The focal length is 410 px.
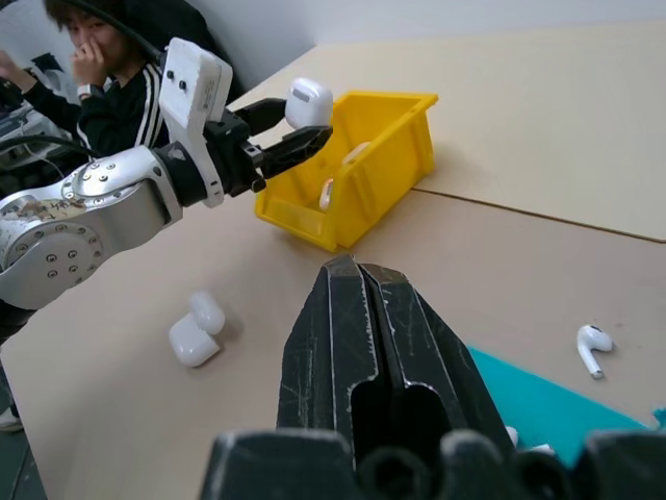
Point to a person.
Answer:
(95, 65)

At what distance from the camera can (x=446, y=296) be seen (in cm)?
30.5

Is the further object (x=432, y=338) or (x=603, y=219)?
(x=603, y=219)

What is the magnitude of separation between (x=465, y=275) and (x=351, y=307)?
26.5 centimetres

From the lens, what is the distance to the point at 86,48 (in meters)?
1.065

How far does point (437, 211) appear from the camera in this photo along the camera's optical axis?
0.377 meters

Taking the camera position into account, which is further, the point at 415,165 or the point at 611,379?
the point at 415,165

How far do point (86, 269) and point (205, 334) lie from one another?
0.101m

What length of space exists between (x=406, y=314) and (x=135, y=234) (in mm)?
276

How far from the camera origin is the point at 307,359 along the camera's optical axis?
0.063 m

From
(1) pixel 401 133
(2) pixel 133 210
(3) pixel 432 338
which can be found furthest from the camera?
(1) pixel 401 133

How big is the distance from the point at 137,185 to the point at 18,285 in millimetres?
96

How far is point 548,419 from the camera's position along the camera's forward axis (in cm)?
21.9

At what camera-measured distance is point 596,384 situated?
224 mm

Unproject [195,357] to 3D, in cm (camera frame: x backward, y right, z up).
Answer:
(-32.7, -10.7, -8.8)

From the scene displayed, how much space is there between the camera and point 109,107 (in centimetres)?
110.5

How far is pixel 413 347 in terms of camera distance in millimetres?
64

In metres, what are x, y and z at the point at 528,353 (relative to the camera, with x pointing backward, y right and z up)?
(-0.251, 0.122, -0.065)
